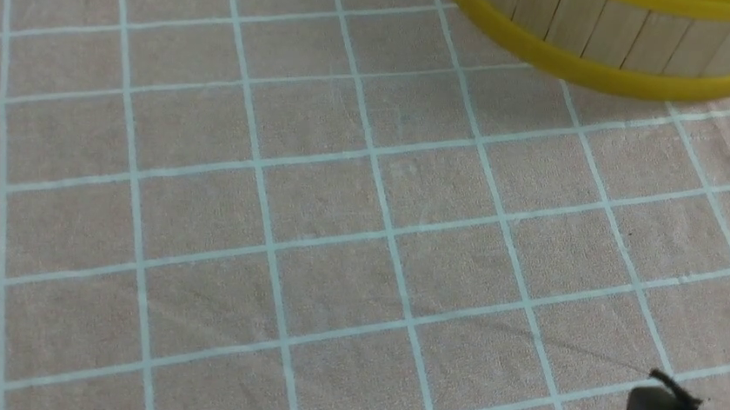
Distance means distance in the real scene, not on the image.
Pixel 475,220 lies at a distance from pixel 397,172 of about 3.9 cm.
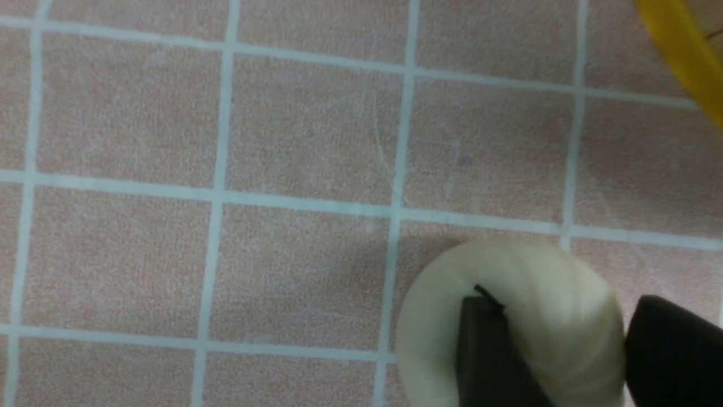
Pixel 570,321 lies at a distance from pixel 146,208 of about 10.8 cm.
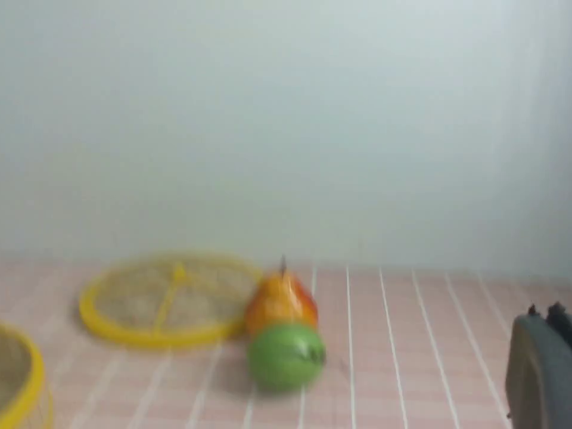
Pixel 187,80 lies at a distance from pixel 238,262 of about 22.5 cm.
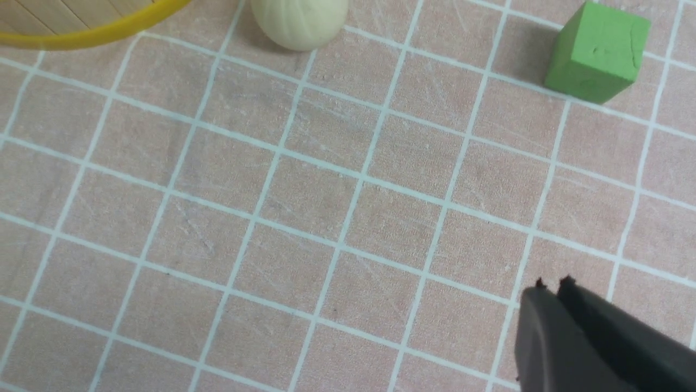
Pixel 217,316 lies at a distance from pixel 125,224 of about 7.0 cm.
